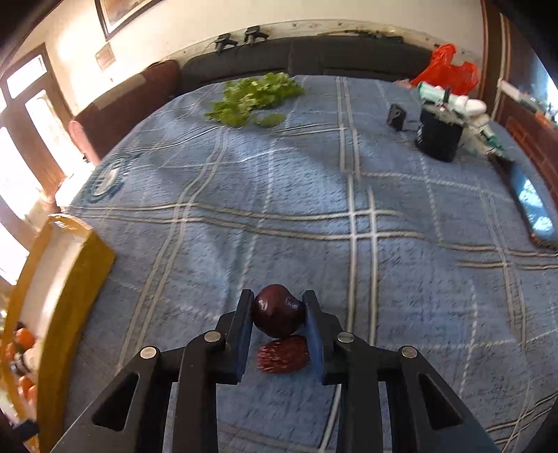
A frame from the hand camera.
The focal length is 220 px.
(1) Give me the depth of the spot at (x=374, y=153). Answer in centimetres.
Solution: 18.1 cm.
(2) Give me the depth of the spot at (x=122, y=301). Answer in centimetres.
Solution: 14.2 cm.
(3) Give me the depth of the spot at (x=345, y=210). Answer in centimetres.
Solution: 14.0 cm.
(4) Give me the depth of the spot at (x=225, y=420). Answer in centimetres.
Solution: 8.8 cm.
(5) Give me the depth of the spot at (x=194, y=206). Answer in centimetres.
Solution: 18.2 cm.
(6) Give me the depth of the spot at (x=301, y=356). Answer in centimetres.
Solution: 9.6 cm.
